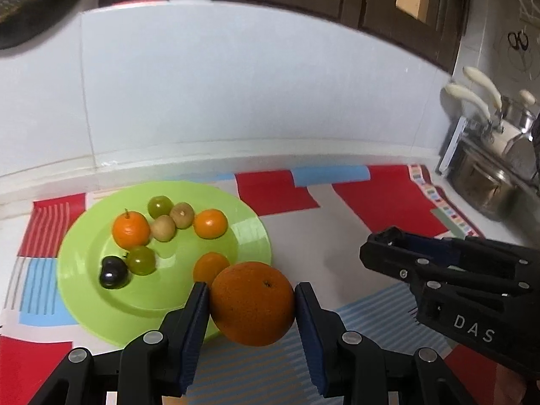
1. How wide is the orange at (x=251, y=295) where the fingers would close on it?
3.7 cm
2. Please estimate how far the green round fruit at (x=140, y=260) lies from the green plate at (x=121, y=315).
5.3 cm
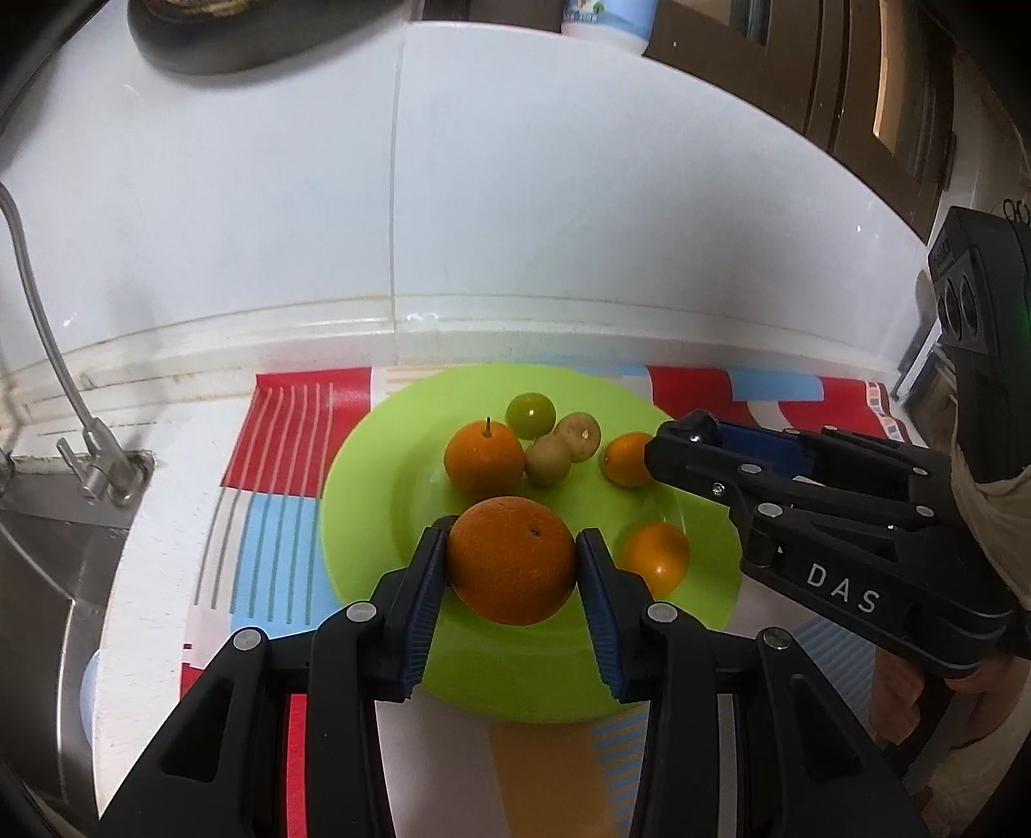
3. Please estimate how far the green plate at (x=388, y=487) lies from the green round fruit at (x=531, y=411).
9.3 cm
